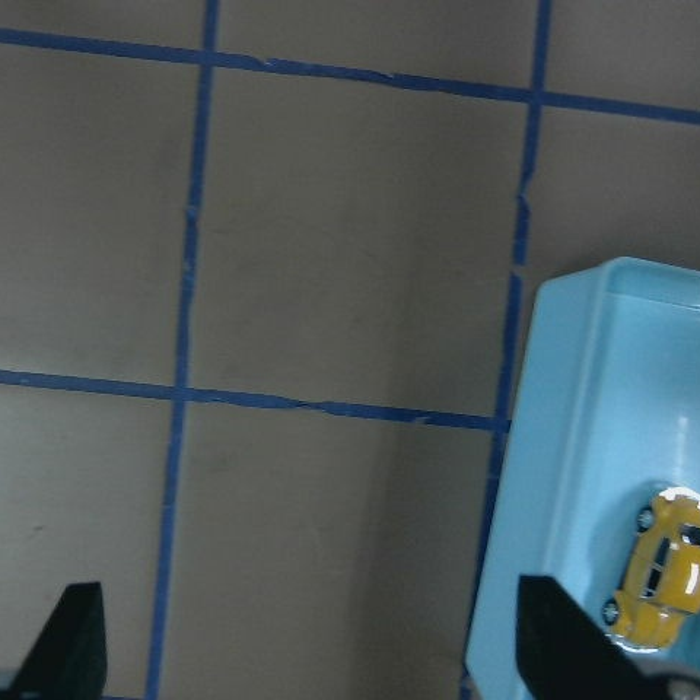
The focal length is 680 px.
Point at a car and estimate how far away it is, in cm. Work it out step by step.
Location: (668, 576)
Endpoints: (637, 649), (696, 494)
Size in pixels = sqrt((696 - 637)**2 + (649 - 494)**2) = 166 px
Actual size ~ 12.1 cm
Depth = focal length * actual size / size in pixels = 680 * 12.1 / 166 = 49.6 cm
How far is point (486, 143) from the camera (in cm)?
48.4
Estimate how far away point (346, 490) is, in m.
0.501
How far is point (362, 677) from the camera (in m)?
0.513
